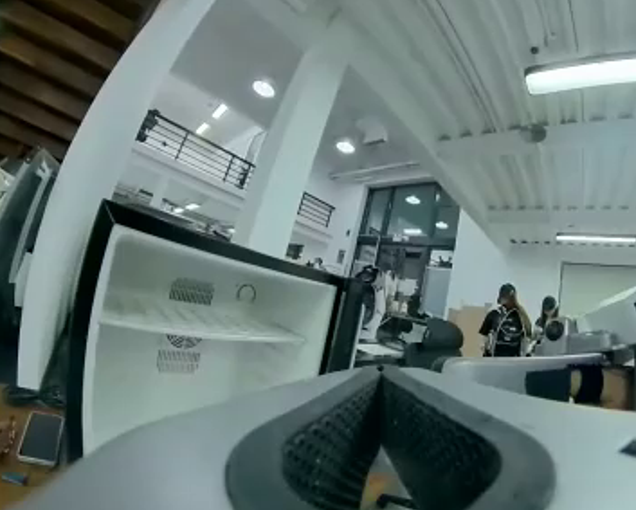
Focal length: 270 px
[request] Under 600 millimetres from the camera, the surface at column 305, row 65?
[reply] no
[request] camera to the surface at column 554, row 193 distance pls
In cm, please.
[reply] 259.7 centimetres
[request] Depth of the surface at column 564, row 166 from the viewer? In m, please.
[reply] 2.074 metres
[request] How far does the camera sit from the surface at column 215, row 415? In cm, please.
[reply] 7.4 centimetres
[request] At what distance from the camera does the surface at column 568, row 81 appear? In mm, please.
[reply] 953 millimetres
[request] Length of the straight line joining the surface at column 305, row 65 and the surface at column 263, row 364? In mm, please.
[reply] 1691 millimetres
